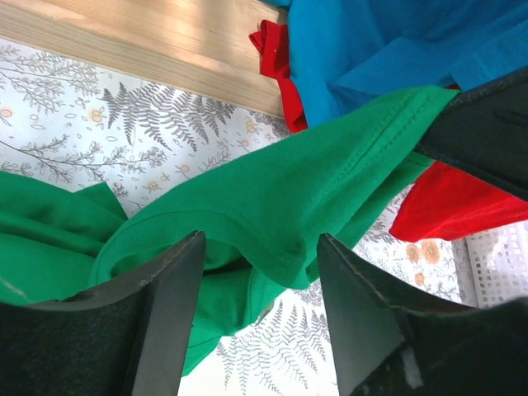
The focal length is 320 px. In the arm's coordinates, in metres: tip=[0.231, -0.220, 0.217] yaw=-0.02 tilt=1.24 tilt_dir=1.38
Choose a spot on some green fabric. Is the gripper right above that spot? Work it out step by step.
Green fabric: at (262, 208)
Going straight down, the gripper lands at: (249, 245)
Offset right in the picture ≈ 0.003 m
Offset up in the picture ≈ 0.017 m
Picture right, in the arm's axes = (cos(yaw), sin(yaw)) = (cos(-0.02), sin(-0.02)) = (1.000, -0.020)
Picture up, in the arm's axes = (-sin(yaw), cos(yaw)) = (0.020, 1.000)
Move = offset right · picture right + offset up · picture up = 0.003 · (1.000, -0.020) + 0.017 · (0.020, 1.000) = (0.003, 0.017) m
Target = tip + move = (0.231, -0.220) + (0.003, 0.017) = (0.234, -0.203) m
Distance to move = √(0.003² + 0.017²) = 0.017 m
Lined up (within 0.02 m)? 0.017 < 0.02, so yes
